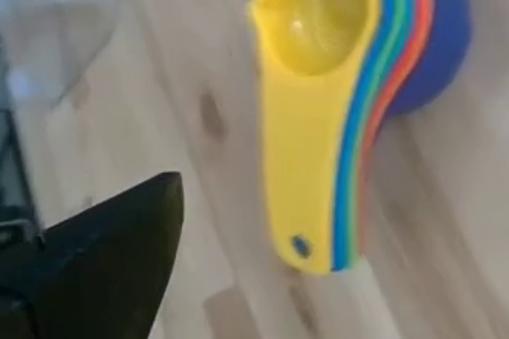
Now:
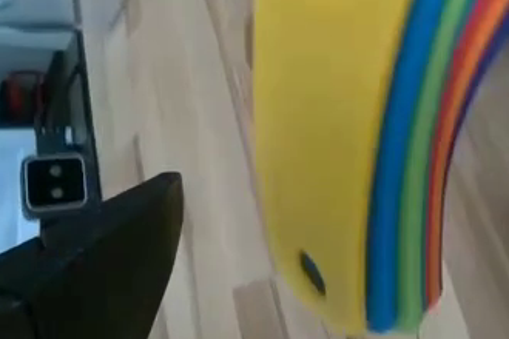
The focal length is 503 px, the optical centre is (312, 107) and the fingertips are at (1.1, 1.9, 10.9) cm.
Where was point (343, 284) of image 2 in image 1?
[320, 246]
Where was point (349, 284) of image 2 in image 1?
[323, 246]
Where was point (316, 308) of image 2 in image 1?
[304, 264]
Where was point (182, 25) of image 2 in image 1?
[139, 104]
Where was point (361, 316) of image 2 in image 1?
[328, 263]
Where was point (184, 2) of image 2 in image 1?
[139, 86]
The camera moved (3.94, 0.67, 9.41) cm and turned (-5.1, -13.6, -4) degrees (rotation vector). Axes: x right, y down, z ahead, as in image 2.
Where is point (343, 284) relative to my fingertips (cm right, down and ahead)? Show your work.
Same point in image 1: (320, 246)
Lens distortion: small
Without the rotation = (320, 246) rotated by (5.1, 13.6, 4) degrees = (432, 207)
Parallax in x = 432 - 343 = 89 px
Pixels from centre = 432 - 312 = 120 px
Depth = (focal length * move right - pixels from centre * move ahead) / parallax = (503 * 3.94 - 120 * 9.41) / 89 = (1981.82 - 1129.2) / 89 = 852.62 / 89 = 9.6 cm
Right of the camera = (x - centre x) * depth / focal length = (343 - 312) * 9.6 / 503 = 0.6 cm
Down from the camera = (y - centre y) * depth / focal length = (284 - 107) * 9.6 / 503 = 3.4 cm
From the fingertips = (right, down, depth) - fingertips = (0.6, 3.4, 9.6) - (1.1, 1.9, 10.9) = (-0.5, 1.5, -1.3) cm
Between the fingers? yes
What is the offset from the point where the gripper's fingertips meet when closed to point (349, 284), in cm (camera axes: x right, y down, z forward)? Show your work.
Same point in image 1: (323, 246)
Lens distortion: small
Without the rotation = (323, 246) rotated by (5.1, 13.6, 4) degrees = (435, 207)
Parallax in x = 435 - 349 = 86 px
Pixels from centre = 435 - 312 = 123 px
Depth = (focal length * move right - pixels from centre * move ahead) / parallax = (503 * 3.94 - 123 * 9.41) / 86 = (1981.82 - 1157.43) / 86 = 824.39 / 86 = 9.6 cm
Right of the camera = (x - centre x) * depth / focal length = (349 - 312) * 9.6 / 503 = 0.7 cm
Down from the camera = (y - centre y) * depth / focal length = (284 - 107) * 9.6 / 503 = 3.4 cm
From the fingertips = (right, down, depth) - fingertips = (0.7, 3.4, 9.6) - (1.1, 1.9, 10.9) = (-0.4, 1.5, -1.3) cm
Between the fingers? yes
